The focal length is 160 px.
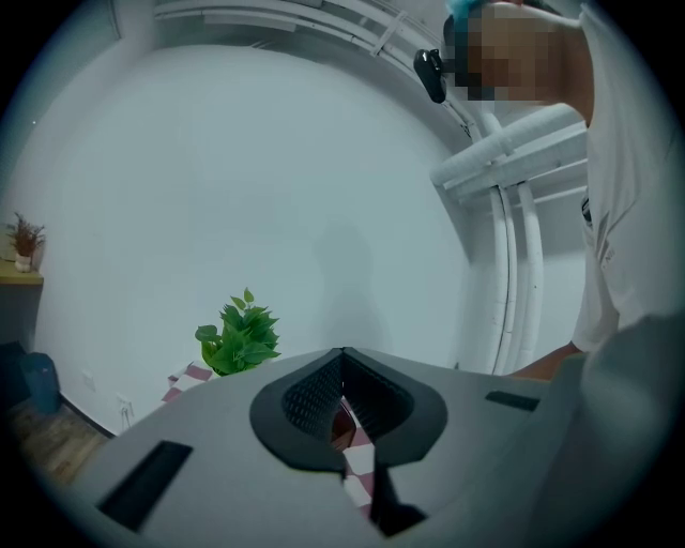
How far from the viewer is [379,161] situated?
0.750 m

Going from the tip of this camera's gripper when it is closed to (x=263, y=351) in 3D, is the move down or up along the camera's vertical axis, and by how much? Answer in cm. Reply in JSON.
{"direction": "down", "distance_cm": 14.4}

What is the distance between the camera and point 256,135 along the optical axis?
510 mm

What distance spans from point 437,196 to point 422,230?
0.349m

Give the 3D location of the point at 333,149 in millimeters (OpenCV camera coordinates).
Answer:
(-36, -571, 646)

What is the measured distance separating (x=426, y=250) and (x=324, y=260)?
1.960 feet

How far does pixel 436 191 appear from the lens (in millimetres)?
943

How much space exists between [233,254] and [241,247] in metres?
0.033

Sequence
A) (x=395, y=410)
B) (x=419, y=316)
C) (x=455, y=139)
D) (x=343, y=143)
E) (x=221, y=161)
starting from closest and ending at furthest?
(x=395, y=410), (x=221, y=161), (x=343, y=143), (x=419, y=316), (x=455, y=139)

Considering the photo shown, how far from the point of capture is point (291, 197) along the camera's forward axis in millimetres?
568

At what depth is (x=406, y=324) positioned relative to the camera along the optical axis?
765 mm

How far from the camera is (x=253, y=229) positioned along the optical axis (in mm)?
512

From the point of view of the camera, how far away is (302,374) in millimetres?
75

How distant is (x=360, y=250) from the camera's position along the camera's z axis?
67.3 centimetres

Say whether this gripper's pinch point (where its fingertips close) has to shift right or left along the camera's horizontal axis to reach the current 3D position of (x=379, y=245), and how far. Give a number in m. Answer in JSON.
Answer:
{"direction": "right", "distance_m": 0.165}

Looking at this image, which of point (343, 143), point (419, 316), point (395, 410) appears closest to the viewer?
point (395, 410)

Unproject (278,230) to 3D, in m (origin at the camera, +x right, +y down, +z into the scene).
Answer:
(-0.222, -0.148, 0.547)

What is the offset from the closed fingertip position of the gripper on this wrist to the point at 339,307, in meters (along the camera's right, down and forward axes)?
(-0.013, 0.088, 0.518)

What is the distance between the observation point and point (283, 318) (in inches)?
21.33

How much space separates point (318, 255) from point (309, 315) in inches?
8.90

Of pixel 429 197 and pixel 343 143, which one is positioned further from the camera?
pixel 429 197

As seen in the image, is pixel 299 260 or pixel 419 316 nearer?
pixel 299 260

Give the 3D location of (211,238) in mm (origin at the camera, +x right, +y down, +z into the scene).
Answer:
(-436, -114, 454)

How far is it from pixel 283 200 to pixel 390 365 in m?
0.620

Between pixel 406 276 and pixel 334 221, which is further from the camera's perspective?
pixel 406 276

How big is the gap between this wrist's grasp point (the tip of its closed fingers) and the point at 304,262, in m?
0.498

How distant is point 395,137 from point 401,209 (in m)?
0.530
